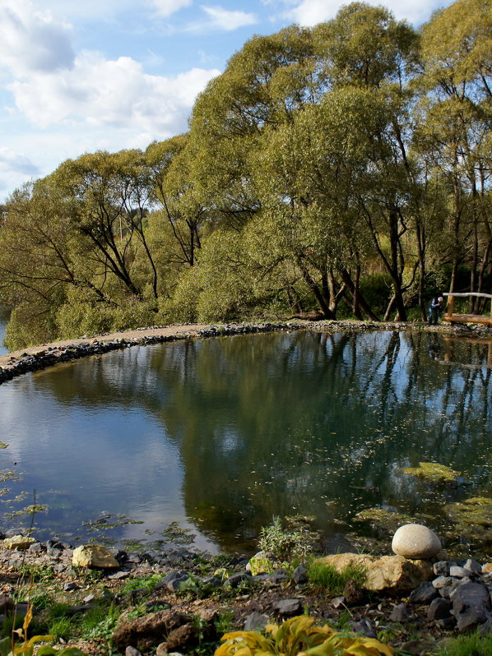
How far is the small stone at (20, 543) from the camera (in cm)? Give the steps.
Edge pixels: (2, 542), (36, 542)
Physical span ≈ 38.9 cm
Apparent span = 36 − 2 = 34 px
Focal length ≈ 590 px
Depth = focal length × physical span ÷ apparent span = 590 × 38.9 ÷ 34 = 675.0 cm
